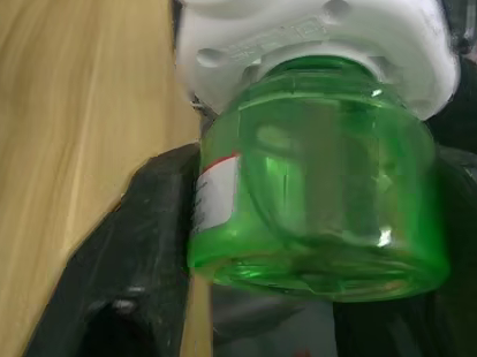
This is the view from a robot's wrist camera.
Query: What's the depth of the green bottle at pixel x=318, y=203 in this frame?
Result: ~65 mm.
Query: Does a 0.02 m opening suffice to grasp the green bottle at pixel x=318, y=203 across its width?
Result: Nope.
